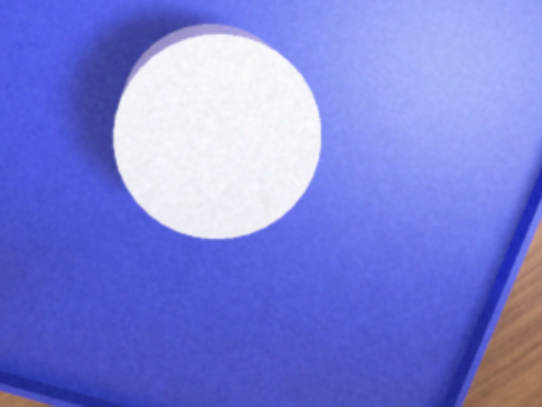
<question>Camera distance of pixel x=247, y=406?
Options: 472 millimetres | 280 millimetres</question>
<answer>280 millimetres</answer>
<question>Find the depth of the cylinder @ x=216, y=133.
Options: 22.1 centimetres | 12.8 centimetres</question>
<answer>22.1 centimetres</answer>
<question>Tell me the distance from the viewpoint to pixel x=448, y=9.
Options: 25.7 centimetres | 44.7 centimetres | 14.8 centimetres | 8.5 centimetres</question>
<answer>25.7 centimetres</answer>
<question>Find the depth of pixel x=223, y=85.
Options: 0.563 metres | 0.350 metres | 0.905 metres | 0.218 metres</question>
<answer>0.218 metres</answer>
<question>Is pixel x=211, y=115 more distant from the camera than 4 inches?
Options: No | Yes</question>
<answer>Yes</answer>
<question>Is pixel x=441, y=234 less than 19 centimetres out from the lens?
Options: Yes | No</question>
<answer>No</answer>
